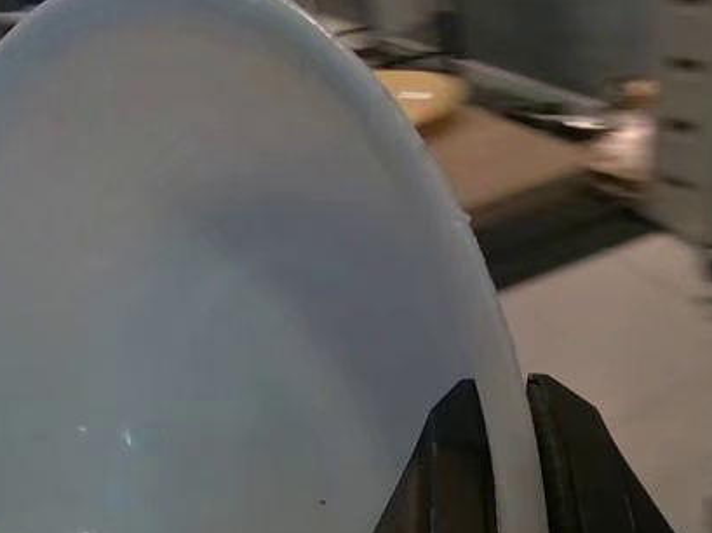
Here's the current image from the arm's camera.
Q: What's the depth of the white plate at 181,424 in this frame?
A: I'd say 0.146 meters.
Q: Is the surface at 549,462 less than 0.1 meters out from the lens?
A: yes
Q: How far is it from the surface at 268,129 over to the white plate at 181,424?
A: 0.066 meters
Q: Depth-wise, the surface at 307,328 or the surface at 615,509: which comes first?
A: It's the surface at 615,509.
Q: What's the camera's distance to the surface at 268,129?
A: Its depth is about 0.115 meters.
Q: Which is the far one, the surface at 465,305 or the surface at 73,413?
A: That's the surface at 73,413.
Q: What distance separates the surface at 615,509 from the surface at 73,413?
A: Straight line: 0.122 meters.
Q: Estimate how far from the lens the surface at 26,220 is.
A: Roughly 0.146 meters.
